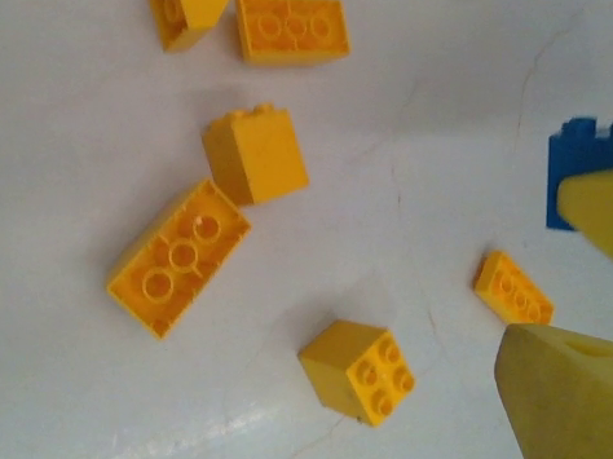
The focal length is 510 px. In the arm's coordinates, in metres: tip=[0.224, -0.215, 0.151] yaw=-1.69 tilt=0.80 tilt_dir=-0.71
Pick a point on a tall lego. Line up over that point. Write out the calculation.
Tall lego: at (251, 148)
Where the gripper would land: (77, 303)
Error right in the image ≈ 0.066 m
Error up in the image ≈ 0.066 m
Image right, in the arm's axes = (cos(yaw), sin(yaw)) = (cos(-1.69), sin(-1.69)) = (-0.119, -0.993)
Image up, in the arm's axes = (-sin(yaw), cos(yaw)) = (0.993, -0.119)
Move = error right * image right + error up * image up = 0.066 * (-0.119, -0.993) + 0.066 * (0.993, -0.119) = (0.058, -0.073) m
New position = tip + move = (0.224, -0.215) + (0.058, -0.073) = (0.282, -0.288) m
Length of the move = sqrt(0.058^2 + (-0.073)^2) = 0.093 m
Lined up to begin with (within 0.02 m)? 0.093 >= 0.02, so no
